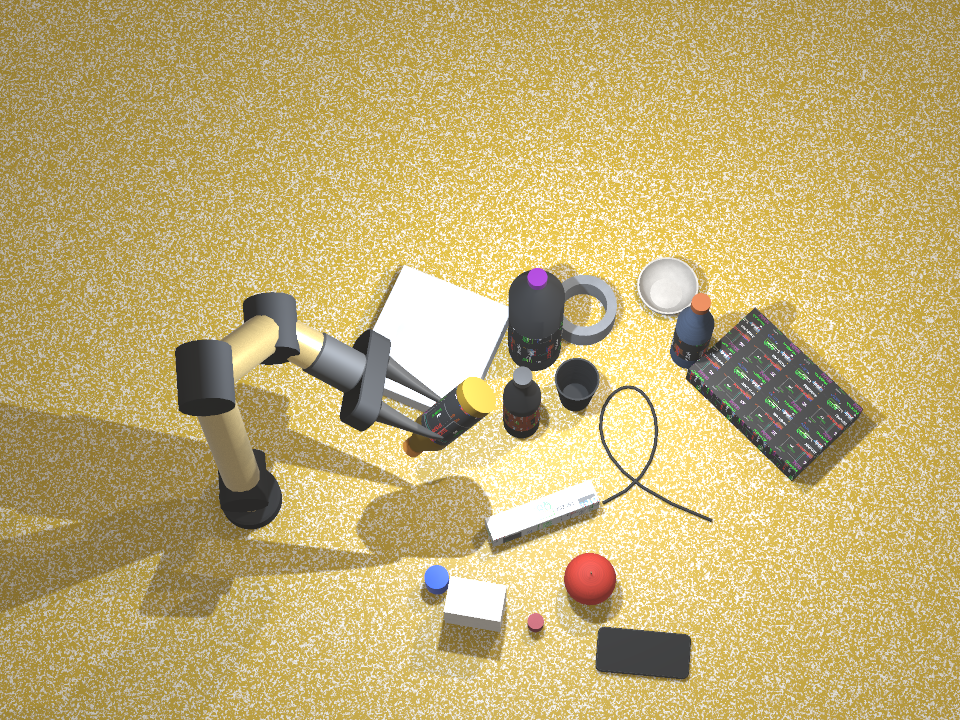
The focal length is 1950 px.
distance camera to the cylinder near (535, 622): 3.06m.
distance from camera to the bottle near (692, 332): 3.08m.
measured distance the bottle near (692, 332) to the box near (542, 513): 0.37m.
real distance the cylinder near (535, 622) to pixel (906, 450): 0.67m.
d(pixel (83, 436), pixel (612, 497)): 0.87m.
camera depth of the box near (542, 513): 3.10m.
pixel (567, 406) to pixel (702, 351) straight line: 0.24m.
